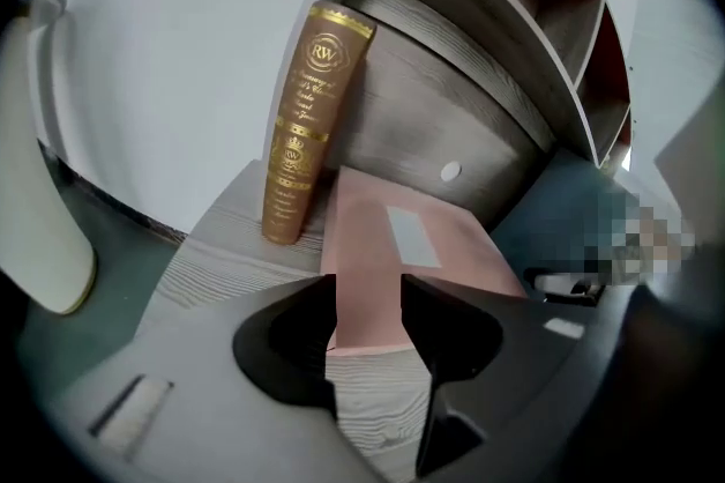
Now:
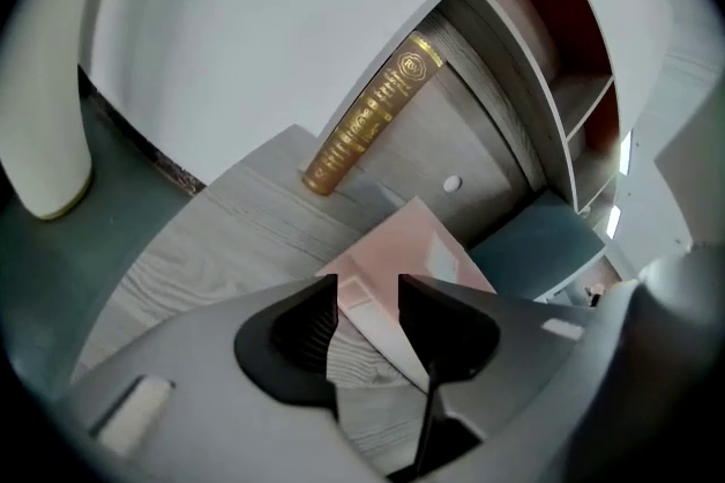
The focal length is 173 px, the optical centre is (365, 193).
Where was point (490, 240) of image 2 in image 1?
[509, 217]
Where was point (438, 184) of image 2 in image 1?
[434, 176]
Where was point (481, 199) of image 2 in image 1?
[488, 177]
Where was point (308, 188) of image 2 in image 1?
[272, 242]
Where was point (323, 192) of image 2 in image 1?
[289, 242]
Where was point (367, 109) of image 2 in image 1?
[289, 135]
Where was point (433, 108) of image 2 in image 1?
[400, 91]
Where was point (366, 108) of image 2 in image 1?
[288, 134]
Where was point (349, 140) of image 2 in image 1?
[285, 181]
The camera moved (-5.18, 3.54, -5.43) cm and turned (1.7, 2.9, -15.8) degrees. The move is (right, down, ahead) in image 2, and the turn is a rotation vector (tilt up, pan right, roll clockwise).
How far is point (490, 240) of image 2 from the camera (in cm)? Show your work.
Match in image 1: (509, 217)
Lens distortion: too large to triangulate
Estimated depth ≈ 46.6 cm
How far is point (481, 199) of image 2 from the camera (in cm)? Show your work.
Match in image 1: (488, 177)
Lens distortion: too large to triangulate
Estimated depth ≈ 44.3 cm
